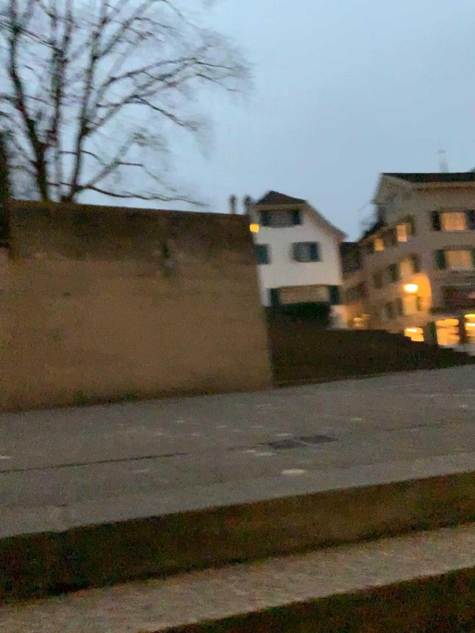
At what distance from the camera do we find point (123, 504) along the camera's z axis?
1.58m

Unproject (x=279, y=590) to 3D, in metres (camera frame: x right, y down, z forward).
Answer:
(0.11, 0.71, 1.34)

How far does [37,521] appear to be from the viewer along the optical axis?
4.90 ft

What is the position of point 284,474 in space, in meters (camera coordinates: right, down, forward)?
(0.17, 0.58, 1.87)

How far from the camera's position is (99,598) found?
1.32 m

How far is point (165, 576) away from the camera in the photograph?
4.82 feet

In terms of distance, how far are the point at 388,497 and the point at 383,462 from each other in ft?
0.76

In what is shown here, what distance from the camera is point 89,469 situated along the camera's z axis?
8.96 feet

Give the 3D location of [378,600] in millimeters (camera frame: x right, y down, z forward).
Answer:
(371, 762, 1382)

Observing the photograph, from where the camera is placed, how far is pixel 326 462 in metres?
2.09

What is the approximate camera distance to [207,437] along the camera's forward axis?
11.9 feet

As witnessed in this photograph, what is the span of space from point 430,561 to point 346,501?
1.03 ft

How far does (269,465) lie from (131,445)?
1.52 metres

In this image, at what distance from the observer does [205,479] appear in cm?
193

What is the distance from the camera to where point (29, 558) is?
55.6 inches
